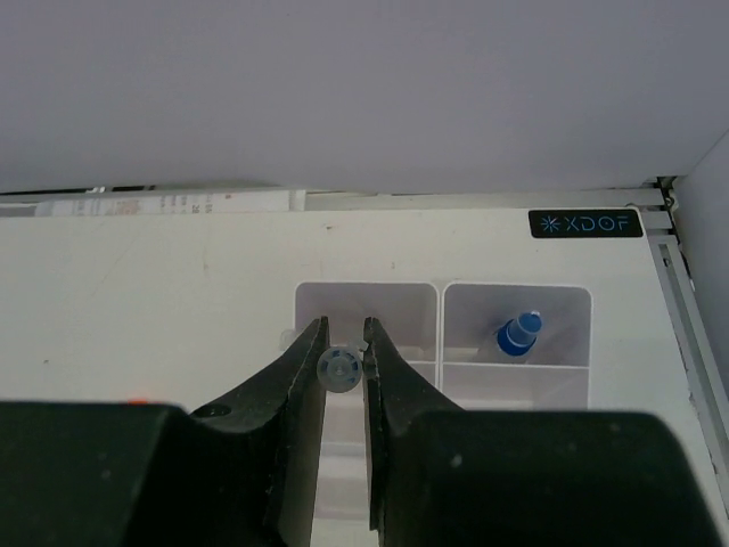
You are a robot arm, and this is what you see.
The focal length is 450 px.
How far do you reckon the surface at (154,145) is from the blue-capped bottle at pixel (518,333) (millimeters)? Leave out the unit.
403
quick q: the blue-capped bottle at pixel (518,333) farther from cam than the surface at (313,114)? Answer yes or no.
No.
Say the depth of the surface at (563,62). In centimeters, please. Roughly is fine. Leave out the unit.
36
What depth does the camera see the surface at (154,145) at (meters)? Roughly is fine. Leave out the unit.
0.46
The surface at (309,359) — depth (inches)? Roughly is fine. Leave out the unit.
4
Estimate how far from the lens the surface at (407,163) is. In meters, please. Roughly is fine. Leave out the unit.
0.47
